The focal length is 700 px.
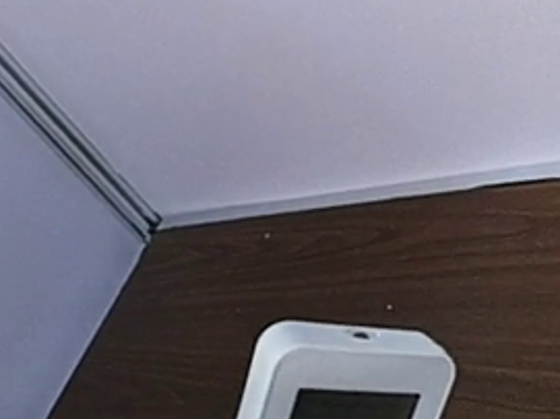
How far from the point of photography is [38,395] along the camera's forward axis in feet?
2.56

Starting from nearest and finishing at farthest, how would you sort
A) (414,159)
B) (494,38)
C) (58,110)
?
(494,38), (414,159), (58,110)

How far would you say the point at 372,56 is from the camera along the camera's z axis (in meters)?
0.61

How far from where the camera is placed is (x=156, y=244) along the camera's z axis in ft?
2.86

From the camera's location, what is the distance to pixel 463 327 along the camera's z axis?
0.53 meters

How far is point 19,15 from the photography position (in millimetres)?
743

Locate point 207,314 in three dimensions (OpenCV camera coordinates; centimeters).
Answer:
(-7.4, 10.8, 71.0)

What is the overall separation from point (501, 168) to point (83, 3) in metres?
0.45

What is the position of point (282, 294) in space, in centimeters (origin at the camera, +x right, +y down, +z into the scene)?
(0.2, 8.1, 67.2)

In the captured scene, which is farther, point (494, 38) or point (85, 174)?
point (85, 174)

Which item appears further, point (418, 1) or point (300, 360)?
point (418, 1)

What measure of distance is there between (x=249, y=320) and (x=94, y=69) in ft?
1.11

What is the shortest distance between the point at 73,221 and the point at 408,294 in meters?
0.47

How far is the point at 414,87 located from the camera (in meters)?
0.62

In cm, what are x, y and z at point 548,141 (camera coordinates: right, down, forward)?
(24.1, -6.2, 59.9)

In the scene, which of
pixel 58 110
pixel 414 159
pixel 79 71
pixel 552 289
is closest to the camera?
pixel 552 289

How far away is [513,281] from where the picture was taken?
535mm

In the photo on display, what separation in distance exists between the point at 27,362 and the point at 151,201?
0.27m

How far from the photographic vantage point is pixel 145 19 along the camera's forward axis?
68.2 cm

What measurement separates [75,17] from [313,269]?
14.35 inches

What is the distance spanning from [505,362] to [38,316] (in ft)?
1.83

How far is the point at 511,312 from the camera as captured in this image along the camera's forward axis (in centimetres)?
51.2

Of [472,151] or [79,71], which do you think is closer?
[472,151]
